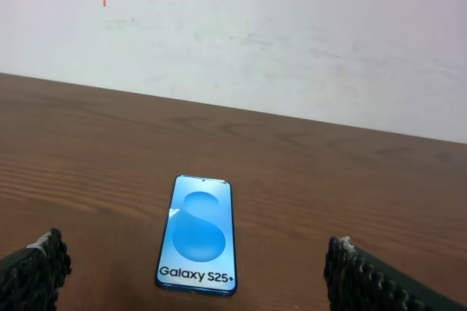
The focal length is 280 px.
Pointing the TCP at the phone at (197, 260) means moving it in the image down.
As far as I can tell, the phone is 27 centimeters from the camera.
